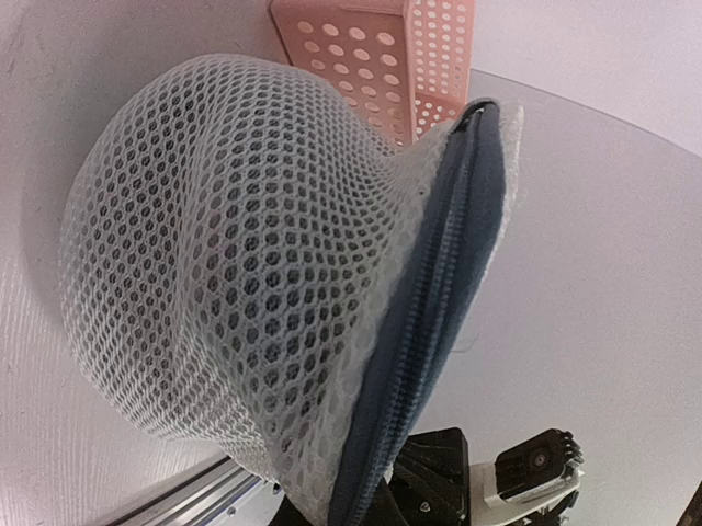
**Estimate, in the real 3D scene, the distance from the surface at column 101, row 354 to the surface at column 377, row 441.**
My estimate is 4.0in.

**Report the depth difference of the surface at column 47, row 155 with respect to the surface at column 312, row 317.**
by 0.9in

**Report the point-to-point distance between the surface at column 200, row 290 and the surface at column 312, row 317.**
The distance is about 1.0in.

**Depth reading at the surface at column 101, row 354?**
Roughly 4.3in.

**From the camera, how far is the surface at column 625, row 412?**
Its depth is about 23.9in.

**How far away does the surface at column 377, row 441 sit from the point where this was shot?**
2.5in, roughly.

**Need depth of the surface at column 200, row 290 from the camera.**
That's 3.1in.

**Determine the distance from the surface at column 625, row 412 to the surface at column 47, row 155.**
It's about 37.8in.

